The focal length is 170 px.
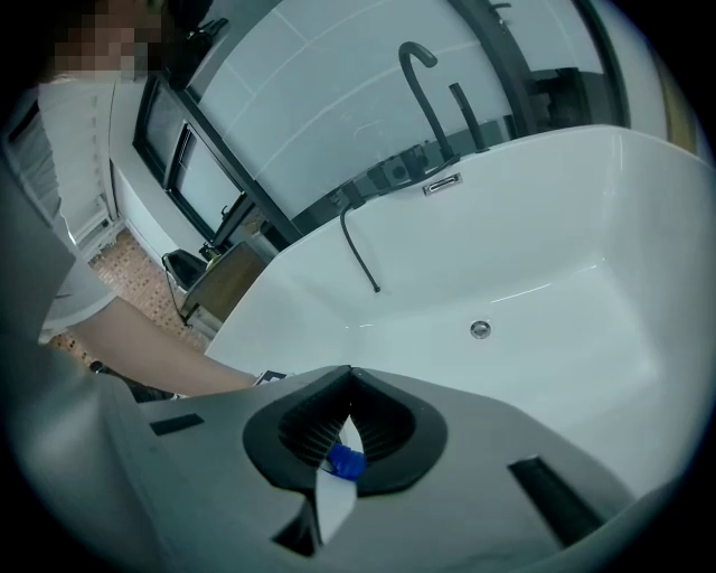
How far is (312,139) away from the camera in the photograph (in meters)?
0.703

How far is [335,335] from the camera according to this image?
0.706m

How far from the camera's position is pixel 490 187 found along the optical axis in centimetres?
32.5

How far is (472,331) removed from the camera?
47.7 centimetres

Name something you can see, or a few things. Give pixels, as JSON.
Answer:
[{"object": "black curved tap", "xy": [410, 69]}]

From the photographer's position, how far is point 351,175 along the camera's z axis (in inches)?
32.37

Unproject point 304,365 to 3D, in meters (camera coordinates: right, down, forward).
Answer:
(-0.197, 0.301, 0.586)

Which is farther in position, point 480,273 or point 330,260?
point 330,260

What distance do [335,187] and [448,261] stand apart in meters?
0.755

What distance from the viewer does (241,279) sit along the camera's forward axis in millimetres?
780

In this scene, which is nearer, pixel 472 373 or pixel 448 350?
pixel 472 373

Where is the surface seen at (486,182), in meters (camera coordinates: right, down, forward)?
(0.318, -0.253, 0.323)

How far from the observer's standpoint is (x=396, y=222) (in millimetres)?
459

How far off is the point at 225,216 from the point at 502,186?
5.324 ft

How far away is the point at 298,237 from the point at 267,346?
0.827 meters

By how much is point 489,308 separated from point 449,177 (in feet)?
1.397

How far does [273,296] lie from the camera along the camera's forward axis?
0.615m

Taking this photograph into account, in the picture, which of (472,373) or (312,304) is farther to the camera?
(312,304)
